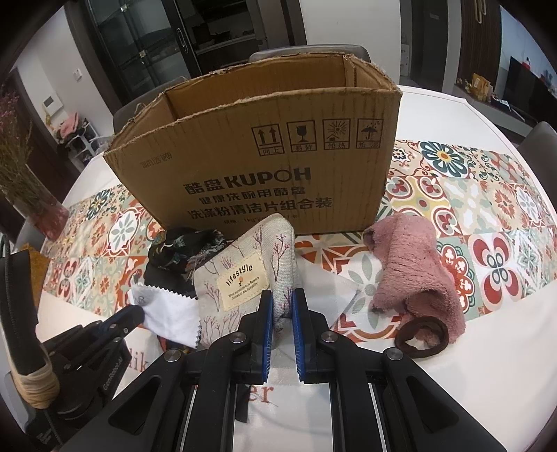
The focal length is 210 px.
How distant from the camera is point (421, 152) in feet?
0.897

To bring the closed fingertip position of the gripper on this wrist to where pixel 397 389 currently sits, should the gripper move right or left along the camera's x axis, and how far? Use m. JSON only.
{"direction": "right", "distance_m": 0.034}

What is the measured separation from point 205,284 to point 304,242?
4.38 inches

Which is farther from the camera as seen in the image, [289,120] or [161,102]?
[161,102]

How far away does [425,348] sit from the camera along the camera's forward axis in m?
0.146

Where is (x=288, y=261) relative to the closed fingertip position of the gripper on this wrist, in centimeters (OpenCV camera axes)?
(0.3, -2.3, 0.0)

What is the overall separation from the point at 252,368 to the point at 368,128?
139 mm

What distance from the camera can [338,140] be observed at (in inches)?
4.85

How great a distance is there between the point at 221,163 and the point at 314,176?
68 mm

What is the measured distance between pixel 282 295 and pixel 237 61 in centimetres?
354.5

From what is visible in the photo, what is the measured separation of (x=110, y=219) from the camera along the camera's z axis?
0.329 m

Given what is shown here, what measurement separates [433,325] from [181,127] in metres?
0.237

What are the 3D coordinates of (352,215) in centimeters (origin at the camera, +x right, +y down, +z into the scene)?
(6.7, -2.3, 19.4)

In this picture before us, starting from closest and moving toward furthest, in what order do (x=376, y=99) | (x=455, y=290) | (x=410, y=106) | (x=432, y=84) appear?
(x=376, y=99) → (x=455, y=290) → (x=410, y=106) → (x=432, y=84)

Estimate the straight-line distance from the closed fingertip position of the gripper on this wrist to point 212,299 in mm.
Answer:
61

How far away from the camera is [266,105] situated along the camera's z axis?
0.104 meters

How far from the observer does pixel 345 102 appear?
99 mm

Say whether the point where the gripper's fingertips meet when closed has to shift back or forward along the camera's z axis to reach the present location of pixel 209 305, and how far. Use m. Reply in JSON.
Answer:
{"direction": "forward", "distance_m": 0.026}

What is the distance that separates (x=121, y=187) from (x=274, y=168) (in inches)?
17.31

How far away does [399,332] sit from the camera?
0.152 meters

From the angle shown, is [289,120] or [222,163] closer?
[289,120]

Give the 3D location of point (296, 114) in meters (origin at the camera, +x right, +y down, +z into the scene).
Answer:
(0.008, -0.072, 0.109)

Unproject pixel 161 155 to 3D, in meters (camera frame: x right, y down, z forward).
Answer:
(-0.089, -0.062, 0.132)

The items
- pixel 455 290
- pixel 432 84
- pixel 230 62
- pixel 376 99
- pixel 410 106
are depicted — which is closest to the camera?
pixel 376 99

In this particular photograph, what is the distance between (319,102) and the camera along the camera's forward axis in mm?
101

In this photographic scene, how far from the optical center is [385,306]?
15.9 cm

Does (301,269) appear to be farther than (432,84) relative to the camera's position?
No
